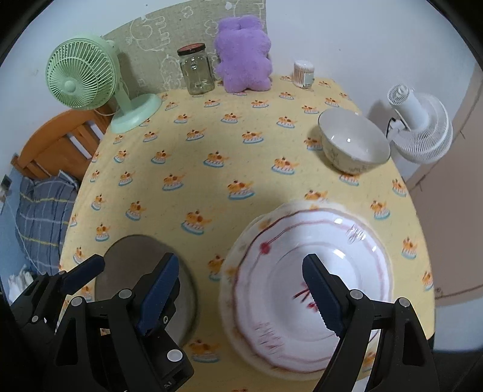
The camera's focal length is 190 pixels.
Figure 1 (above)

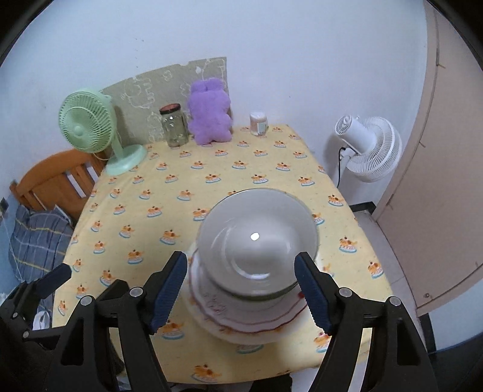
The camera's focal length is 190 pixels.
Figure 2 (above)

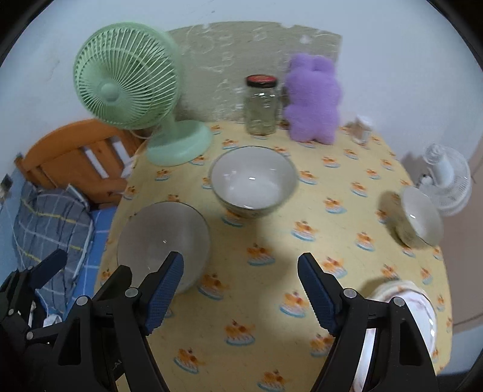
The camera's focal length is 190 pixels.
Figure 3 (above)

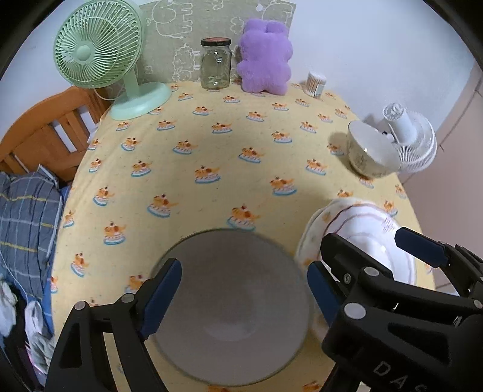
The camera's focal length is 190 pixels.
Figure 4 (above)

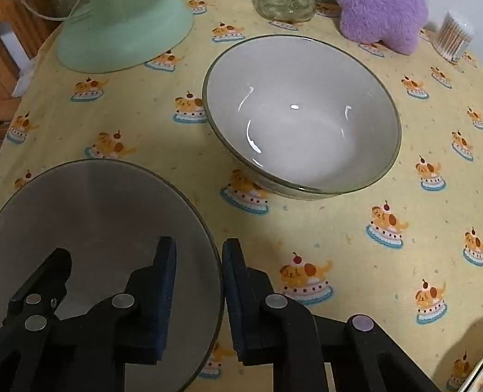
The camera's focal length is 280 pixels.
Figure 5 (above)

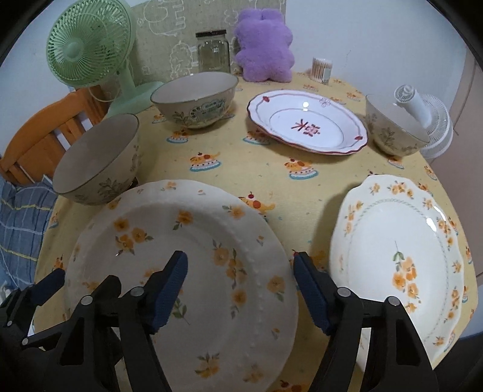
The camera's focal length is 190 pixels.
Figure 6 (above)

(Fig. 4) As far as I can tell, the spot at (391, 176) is 33 cm from the camera.
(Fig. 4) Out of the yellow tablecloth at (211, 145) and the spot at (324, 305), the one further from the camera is the yellow tablecloth at (211, 145).
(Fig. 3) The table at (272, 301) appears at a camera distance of 22 cm.
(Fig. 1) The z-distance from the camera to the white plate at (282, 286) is 19 cm.
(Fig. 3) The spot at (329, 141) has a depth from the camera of 39 cm.
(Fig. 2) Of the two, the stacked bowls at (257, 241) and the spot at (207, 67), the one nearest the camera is the stacked bowls at (257, 241).
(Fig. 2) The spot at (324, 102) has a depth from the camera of 62 cm.
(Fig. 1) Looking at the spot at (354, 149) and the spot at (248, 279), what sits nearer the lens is the spot at (248, 279).
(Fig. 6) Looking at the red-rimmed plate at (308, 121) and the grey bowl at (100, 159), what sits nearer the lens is the grey bowl.
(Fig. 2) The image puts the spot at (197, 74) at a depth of 49 cm.
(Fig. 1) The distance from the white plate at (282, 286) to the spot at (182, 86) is 59 cm.
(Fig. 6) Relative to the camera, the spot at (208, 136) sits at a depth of 25 cm.
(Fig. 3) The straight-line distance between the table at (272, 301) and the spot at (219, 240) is 12 cm.
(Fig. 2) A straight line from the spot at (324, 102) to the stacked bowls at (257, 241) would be 69 cm long.
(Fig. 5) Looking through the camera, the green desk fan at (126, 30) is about 25 cm away.
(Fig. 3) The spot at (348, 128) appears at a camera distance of 46 cm.
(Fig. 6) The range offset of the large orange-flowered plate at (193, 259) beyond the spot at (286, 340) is 6 cm.
